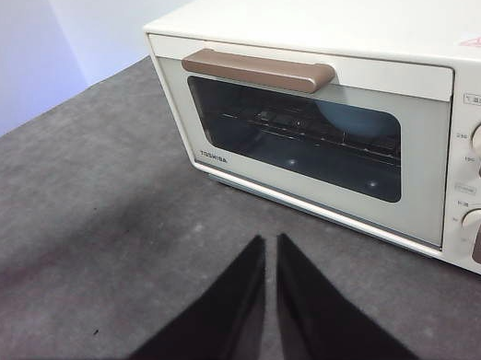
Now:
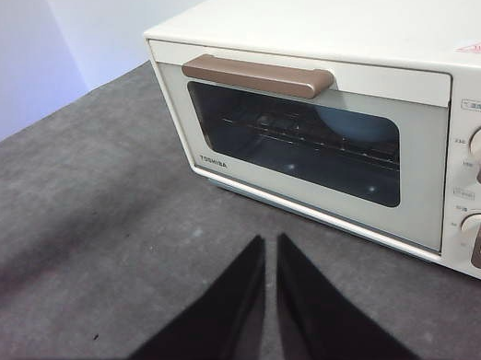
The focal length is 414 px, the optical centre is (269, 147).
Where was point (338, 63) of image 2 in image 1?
[339, 58]
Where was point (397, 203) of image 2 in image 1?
[398, 199]
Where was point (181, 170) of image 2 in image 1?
[181, 165]
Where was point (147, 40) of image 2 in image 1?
[147, 35]
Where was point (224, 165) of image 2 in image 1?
[224, 160]
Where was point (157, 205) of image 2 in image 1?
[157, 200]
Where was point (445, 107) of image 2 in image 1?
[447, 101]
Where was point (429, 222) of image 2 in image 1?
[430, 217]
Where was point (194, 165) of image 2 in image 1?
[195, 160]
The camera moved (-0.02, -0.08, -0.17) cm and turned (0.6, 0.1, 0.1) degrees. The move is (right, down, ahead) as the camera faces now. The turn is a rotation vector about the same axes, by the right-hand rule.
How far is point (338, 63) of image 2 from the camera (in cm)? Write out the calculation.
Match in image 1: (339, 58)
Lens distortion: small
Corrected for the turn = (339, 58) rotated by (-0.6, -0.1, -0.1) degrees = (338, 62)
Parallax in y = 62 − 63 = -1 px, too small to triangulate
Estimated depth ≈ 28.9 cm
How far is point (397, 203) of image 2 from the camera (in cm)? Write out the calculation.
Match in image 1: (398, 199)
Lens distortion: small
Corrected for the turn = (398, 199) rotated by (-0.6, -0.1, -0.1) degrees = (397, 203)
Parallax in x = 397 − 397 = 0 px, too small to triangulate
Estimated depth ≈ 33.5 cm
